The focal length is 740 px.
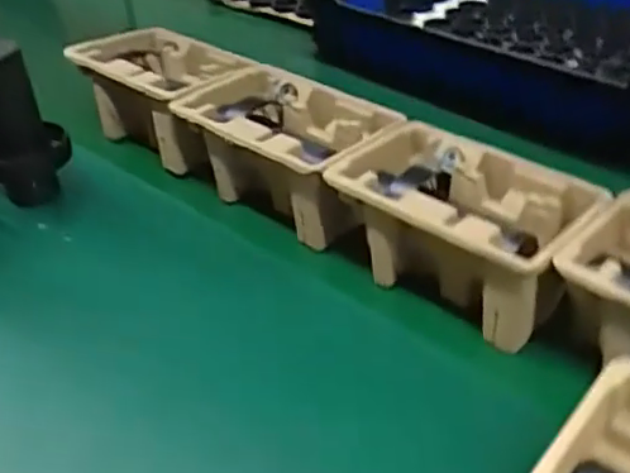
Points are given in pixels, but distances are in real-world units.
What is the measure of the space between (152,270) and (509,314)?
339 mm

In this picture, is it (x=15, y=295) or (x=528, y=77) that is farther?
(x=528, y=77)

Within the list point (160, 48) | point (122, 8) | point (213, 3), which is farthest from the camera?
point (122, 8)

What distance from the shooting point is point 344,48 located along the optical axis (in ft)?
3.628

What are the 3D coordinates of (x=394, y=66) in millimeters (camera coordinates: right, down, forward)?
(112, -241, 1038)

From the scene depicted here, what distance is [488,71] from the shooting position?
3.137 ft

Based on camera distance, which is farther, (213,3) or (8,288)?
(213,3)

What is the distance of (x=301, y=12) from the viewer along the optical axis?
121.7cm

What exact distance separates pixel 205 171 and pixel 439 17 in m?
0.540

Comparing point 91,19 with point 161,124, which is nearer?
point 161,124

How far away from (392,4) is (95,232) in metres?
0.757

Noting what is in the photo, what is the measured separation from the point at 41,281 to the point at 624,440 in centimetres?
53.3

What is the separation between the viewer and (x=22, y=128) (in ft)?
2.554

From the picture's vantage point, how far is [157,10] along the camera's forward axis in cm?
140.8

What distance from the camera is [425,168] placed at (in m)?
0.693

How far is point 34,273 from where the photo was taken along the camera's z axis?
0.731m

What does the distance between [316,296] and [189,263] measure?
12.9cm

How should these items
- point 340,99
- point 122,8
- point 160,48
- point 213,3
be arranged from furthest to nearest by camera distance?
point 122,8 > point 213,3 > point 160,48 > point 340,99

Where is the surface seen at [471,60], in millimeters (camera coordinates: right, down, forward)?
(207, -235, 967)

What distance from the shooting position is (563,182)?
0.651 m

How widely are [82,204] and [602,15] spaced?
944 mm

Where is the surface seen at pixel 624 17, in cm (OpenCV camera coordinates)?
(53.9, -38.3, 125.0)

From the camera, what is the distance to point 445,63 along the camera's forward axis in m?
0.991
